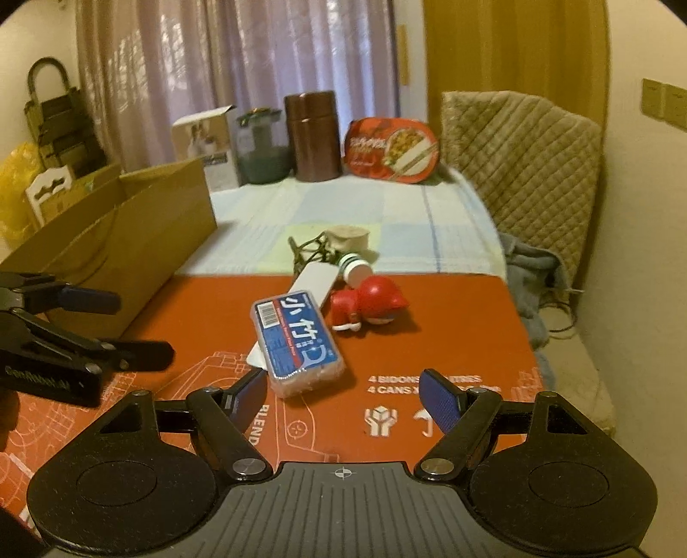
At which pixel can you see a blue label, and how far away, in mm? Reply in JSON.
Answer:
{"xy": [299, 344], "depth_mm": 243}

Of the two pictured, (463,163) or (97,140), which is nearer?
(463,163)

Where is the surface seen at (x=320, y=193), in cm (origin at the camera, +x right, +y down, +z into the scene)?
(-4.3, -19.5, 58.9)

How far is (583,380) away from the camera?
1.809 feet

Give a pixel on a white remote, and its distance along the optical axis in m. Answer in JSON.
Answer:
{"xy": [316, 279], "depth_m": 0.342}

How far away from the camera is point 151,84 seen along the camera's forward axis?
4.063ft

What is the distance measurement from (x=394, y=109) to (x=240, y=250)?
123.4 cm

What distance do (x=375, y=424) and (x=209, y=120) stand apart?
25.87 inches

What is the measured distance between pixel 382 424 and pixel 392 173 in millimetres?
514

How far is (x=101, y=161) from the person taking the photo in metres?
1.506

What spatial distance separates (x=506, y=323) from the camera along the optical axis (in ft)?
0.945

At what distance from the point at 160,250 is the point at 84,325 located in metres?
0.155

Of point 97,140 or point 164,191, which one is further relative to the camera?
point 97,140

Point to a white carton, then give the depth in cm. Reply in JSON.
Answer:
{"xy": [206, 142], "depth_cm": 59.6}

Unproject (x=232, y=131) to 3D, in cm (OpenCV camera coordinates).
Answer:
(-24.0, -35.7, 60.4)

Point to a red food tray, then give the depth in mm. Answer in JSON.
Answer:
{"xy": [393, 150], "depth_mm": 582}

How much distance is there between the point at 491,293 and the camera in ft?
1.070

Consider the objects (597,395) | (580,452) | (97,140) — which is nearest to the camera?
(580,452)

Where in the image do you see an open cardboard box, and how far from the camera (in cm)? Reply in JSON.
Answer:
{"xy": [129, 232], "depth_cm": 31.7}

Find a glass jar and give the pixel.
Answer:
[260, 146]

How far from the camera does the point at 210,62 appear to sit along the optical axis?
3.840ft

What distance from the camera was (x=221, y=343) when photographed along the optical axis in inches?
11.94

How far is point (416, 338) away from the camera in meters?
0.286
